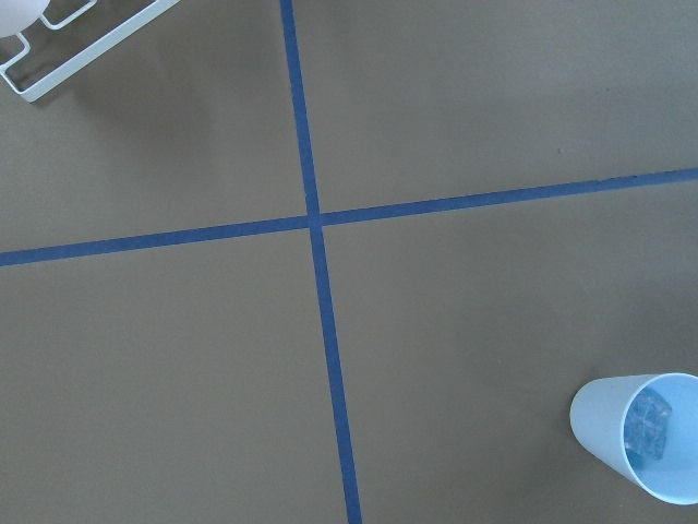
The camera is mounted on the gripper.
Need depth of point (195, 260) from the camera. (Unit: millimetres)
Approximately 381mm.
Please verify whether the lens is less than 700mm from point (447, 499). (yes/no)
Yes.
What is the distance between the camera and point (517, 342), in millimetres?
Roughly 390mm from the viewpoint.
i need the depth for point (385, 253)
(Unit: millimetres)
That's 392mm.
